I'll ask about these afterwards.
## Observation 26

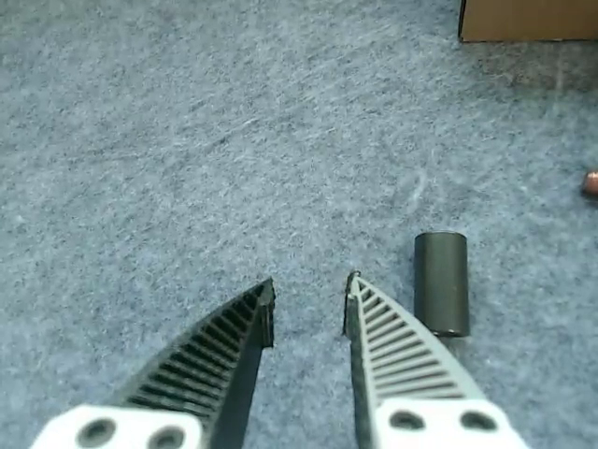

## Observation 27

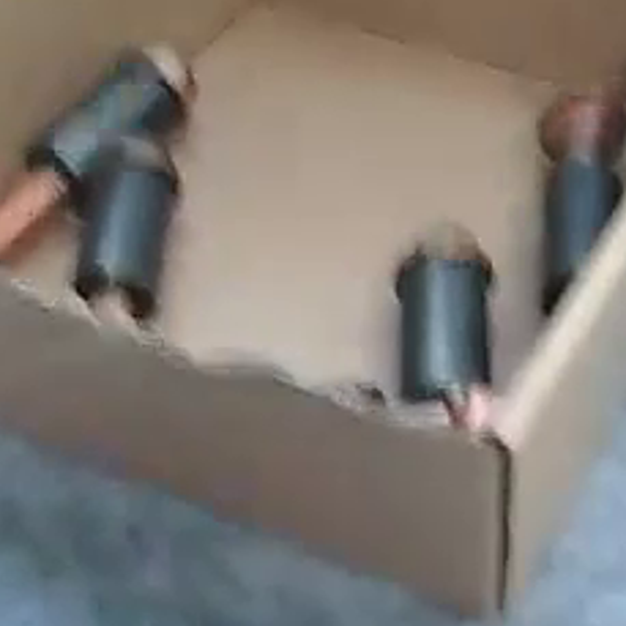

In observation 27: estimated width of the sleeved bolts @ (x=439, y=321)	17 mm
